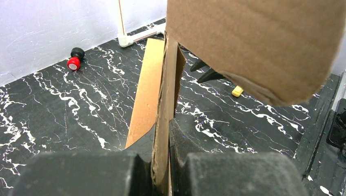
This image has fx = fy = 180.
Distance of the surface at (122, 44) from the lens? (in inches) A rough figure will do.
26 inches
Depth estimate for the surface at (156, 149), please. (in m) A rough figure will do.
0.08 meters
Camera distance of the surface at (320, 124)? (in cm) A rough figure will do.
47 centimeters
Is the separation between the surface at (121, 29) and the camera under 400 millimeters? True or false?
false
